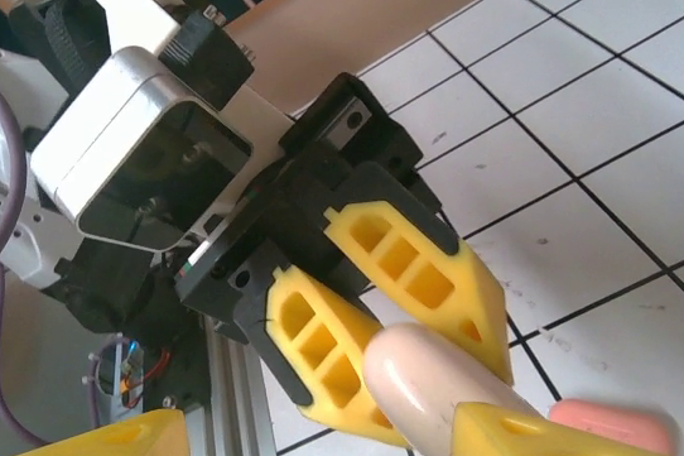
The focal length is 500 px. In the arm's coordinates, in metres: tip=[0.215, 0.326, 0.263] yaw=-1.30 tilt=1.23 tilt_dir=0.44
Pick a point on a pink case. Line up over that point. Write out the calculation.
Pink case: pixel (636, 428)
Going straight down, the gripper lands: below the image
Gap right in the image ≈ 0.079 m
Gap up in the image ≈ 0.066 m
Image right, in the arm's axes = (cos(yaw), sin(yaw)) = (cos(-1.30), sin(-1.30)) = (0.267, -0.964)
Image up, in the arm's axes = (-sin(yaw), cos(yaw)) = (0.964, 0.267)
Move = gap right × image right + gap up × image up = 0.079 × (0.267, -0.964) + 0.066 × (0.964, 0.267) = (0.085, -0.059) m
New position = tip + move = (0.215, 0.326) + (0.085, -0.059) = (0.300, 0.267) m
Distance to move = √(0.085² + (-0.059)²) = 0.103 m
Lined up before the move (within 0.02 m)? 0.103 ≥ 0.02, so no
